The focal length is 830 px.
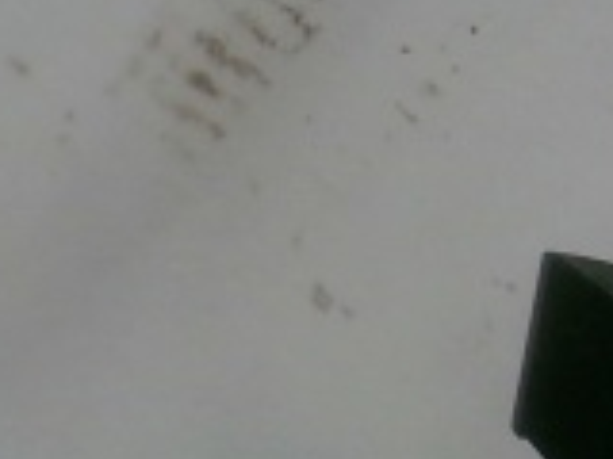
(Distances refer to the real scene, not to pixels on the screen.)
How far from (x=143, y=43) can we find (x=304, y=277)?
94 mm

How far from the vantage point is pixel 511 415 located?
0.297m

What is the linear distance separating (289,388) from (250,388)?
0.013 meters

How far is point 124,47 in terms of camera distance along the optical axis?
0.270 metres

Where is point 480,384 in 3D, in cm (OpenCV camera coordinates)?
(5.6, 5.2, 29.5)

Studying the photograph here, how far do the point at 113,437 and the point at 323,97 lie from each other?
5.32 inches

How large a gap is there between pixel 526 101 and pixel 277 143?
3.13 inches

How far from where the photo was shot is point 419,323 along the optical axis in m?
0.290

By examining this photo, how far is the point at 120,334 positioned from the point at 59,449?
1.85 inches

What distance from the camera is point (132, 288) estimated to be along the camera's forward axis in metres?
0.276

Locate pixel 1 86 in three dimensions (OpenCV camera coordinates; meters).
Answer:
(-0.101, -0.048, 0.266)

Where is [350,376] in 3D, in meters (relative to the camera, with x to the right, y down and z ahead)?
(0.013, 0.050, 0.288)

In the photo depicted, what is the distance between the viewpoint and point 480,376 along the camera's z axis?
29.4 centimetres

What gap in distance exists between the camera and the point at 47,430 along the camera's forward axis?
0.906 feet

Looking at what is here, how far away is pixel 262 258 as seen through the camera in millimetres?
281

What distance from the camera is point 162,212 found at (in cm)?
27.6

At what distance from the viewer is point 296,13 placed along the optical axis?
0.277 m

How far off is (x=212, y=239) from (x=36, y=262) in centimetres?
6.0
